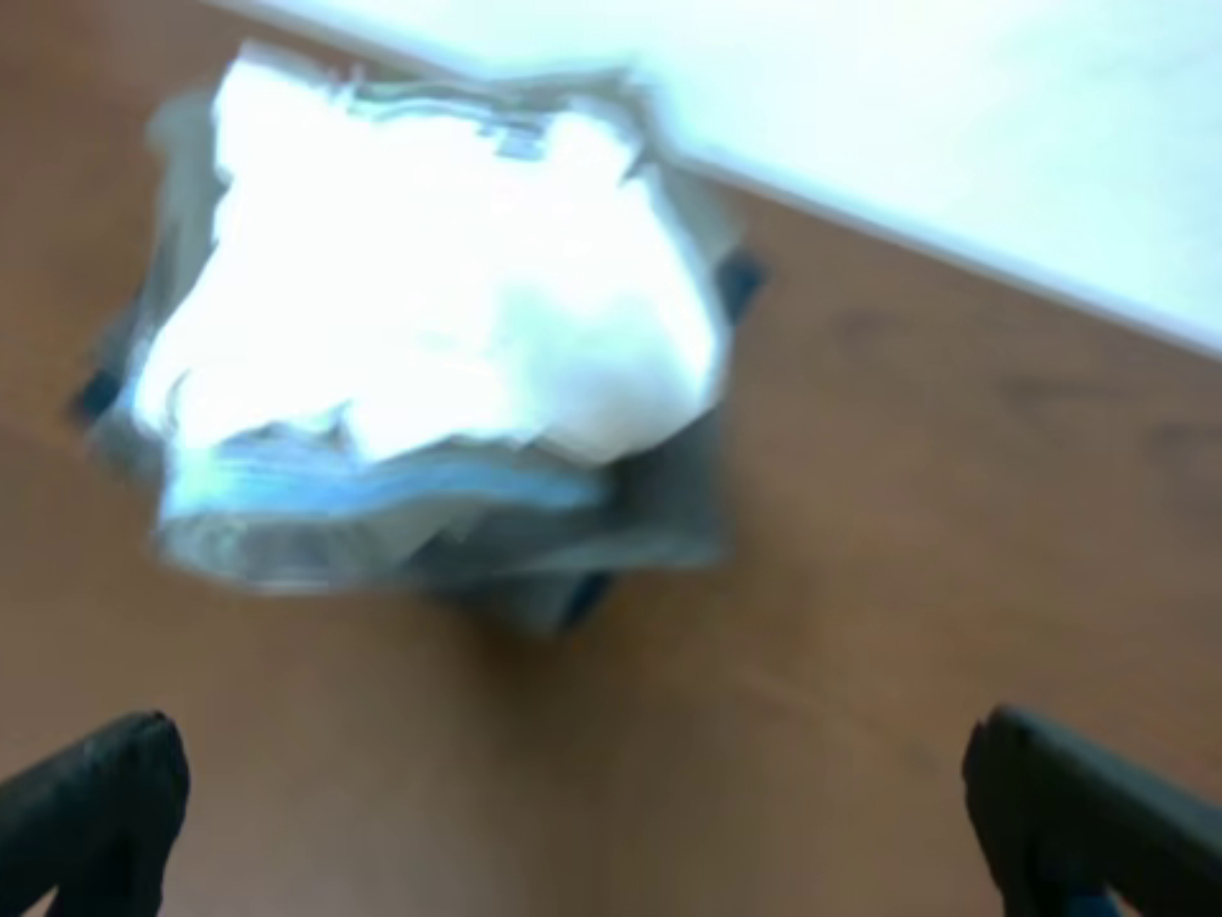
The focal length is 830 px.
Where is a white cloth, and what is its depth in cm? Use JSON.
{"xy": [451, 291], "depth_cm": 35.6}
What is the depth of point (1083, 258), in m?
0.544
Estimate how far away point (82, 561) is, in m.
0.381
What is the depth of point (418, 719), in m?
0.372
